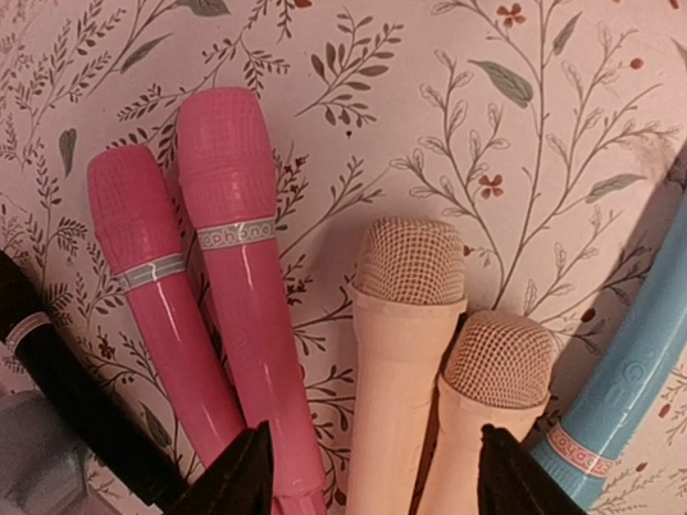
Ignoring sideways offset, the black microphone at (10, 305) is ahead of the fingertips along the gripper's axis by 106 millimeters.
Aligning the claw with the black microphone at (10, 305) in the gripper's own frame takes 232 millimeters to the left and 48 millimeters down.
